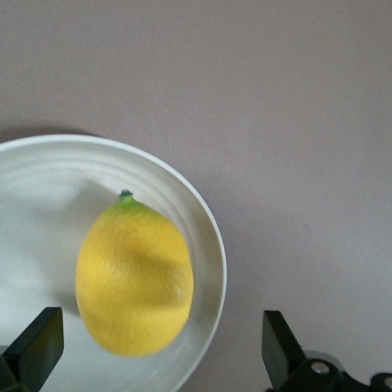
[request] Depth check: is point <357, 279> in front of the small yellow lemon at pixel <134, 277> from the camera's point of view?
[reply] nope
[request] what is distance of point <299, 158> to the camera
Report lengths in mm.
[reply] Estimated at 262 millimetres.
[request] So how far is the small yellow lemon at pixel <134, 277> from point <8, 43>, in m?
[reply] About 0.132 metres apart.
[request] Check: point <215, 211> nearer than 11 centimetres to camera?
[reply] nope
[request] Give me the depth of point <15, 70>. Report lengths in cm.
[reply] Approximately 16.9 centimetres.
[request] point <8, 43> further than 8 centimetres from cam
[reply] yep
